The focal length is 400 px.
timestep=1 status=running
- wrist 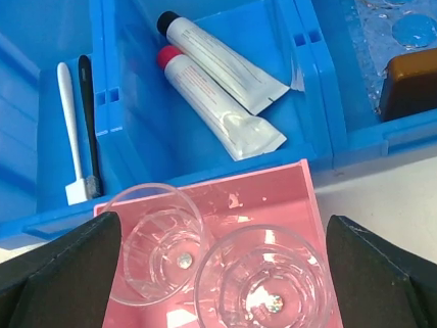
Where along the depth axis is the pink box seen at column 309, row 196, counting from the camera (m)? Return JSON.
{"answer_m": 0.270}

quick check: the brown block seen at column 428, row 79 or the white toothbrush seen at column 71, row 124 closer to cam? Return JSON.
{"answer": "brown block"}

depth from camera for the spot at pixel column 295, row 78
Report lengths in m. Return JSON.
{"answer_m": 0.335}

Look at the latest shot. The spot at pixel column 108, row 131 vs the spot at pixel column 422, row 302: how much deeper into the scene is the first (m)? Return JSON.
{"answer_m": 0.213}

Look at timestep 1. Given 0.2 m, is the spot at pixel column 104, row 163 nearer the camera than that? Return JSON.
{"answer": false}

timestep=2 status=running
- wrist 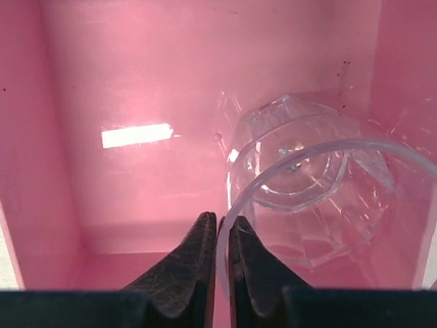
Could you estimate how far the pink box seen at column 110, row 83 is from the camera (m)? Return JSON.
{"answer_m": 0.199}

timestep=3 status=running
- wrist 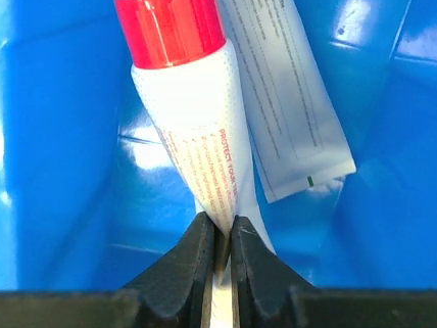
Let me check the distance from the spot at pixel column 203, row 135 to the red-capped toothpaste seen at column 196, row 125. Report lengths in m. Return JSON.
{"answer_m": 0.004}

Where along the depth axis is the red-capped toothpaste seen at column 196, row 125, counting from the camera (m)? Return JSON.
{"answer_m": 0.113}

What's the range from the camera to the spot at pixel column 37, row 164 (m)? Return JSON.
{"answer_m": 0.114}

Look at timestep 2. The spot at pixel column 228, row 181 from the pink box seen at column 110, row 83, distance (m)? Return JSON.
{"answer_m": 0.079}

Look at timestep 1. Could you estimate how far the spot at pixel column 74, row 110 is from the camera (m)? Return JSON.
{"answer_m": 0.442}

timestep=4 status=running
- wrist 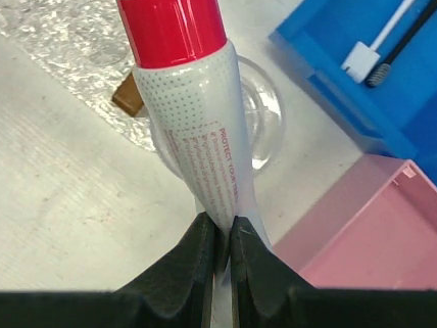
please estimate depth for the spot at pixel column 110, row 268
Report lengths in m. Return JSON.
{"answer_m": 0.348}

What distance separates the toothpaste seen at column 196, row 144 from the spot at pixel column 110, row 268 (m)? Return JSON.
{"answer_m": 0.265}

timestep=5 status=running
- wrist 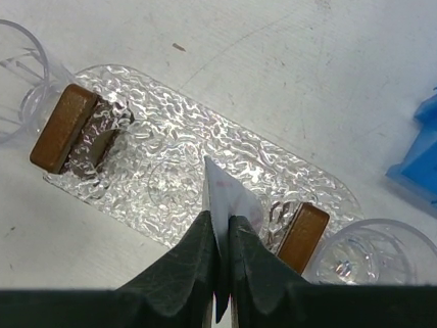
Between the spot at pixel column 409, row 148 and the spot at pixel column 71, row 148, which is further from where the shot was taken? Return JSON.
{"answer": "spot at pixel column 409, row 148"}

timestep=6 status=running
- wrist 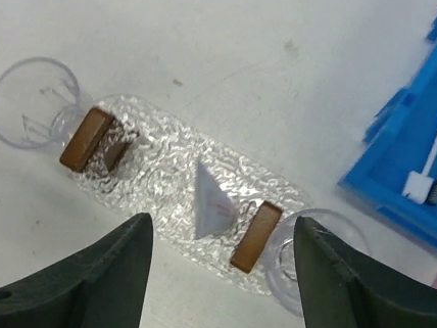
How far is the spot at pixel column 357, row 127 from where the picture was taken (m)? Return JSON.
{"answer_m": 0.414}

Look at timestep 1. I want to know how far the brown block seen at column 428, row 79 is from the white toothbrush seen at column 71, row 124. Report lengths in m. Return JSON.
{"answer_m": 0.338}

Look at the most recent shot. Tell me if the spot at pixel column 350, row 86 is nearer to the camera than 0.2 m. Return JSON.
{"answer": false}

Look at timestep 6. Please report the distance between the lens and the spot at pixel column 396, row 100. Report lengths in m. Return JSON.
{"answer_m": 0.319}

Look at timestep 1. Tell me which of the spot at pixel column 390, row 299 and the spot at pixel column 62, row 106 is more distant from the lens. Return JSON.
{"answer": "spot at pixel column 62, row 106"}

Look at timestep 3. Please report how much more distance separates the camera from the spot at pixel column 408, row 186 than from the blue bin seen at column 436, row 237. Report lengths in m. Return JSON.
{"answer_m": 0.023}

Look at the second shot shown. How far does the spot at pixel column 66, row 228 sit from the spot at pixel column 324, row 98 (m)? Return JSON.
{"answer_m": 0.148}

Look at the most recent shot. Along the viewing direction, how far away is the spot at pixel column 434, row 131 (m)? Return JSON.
{"answer_m": 0.402}

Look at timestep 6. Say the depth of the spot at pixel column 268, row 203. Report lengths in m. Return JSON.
{"answer_m": 0.327}

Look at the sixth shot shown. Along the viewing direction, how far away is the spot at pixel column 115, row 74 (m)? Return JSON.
{"answer_m": 0.450}

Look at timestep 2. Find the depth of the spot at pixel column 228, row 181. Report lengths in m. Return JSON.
{"answer_m": 0.221}

